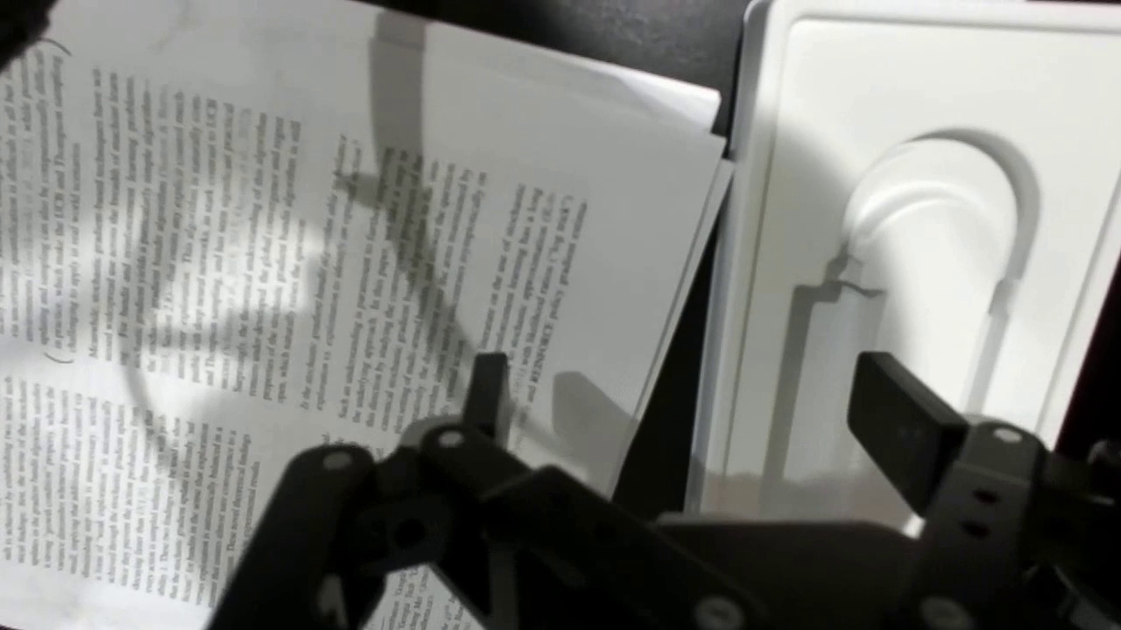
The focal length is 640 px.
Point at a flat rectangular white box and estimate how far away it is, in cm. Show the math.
Location: (927, 79)
Edge pixels: (719, 237), (1087, 282)
Size in pixels = √((1087 - 719)² + (282 - 237)²) = 371 px
Physical size ≈ 9.5 cm
Distance from the camera = focal length × physical size / size in pixels = 640 × 9.5 / 371 = 16.4 cm
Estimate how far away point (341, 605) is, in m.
0.09
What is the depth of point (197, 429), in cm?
19.7
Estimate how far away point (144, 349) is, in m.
0.19
